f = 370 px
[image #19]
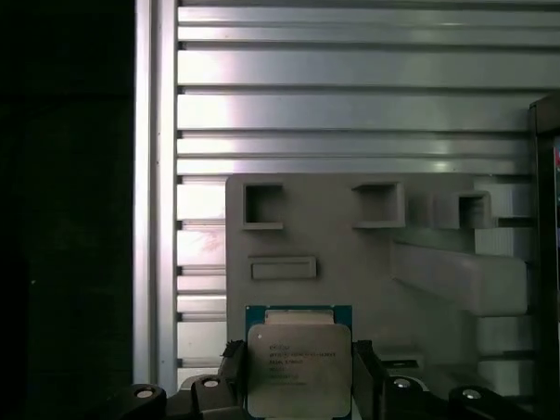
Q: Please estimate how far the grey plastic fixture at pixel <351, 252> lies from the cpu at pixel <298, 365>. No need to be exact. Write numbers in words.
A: Eighteen centimetres
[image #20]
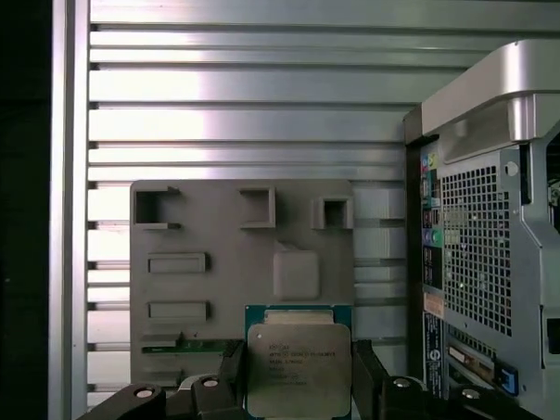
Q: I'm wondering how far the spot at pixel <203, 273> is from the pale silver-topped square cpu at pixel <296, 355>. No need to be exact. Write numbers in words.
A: Twenty-two centimetres
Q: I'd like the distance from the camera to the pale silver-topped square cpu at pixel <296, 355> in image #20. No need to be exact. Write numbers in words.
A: Fifteen centimetres
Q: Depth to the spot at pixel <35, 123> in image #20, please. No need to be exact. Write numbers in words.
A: One hundred sixteen centimetres
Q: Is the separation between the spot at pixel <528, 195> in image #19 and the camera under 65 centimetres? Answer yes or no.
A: Yes
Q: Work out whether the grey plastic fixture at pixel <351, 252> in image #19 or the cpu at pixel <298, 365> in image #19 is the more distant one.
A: The grey plastic fixture
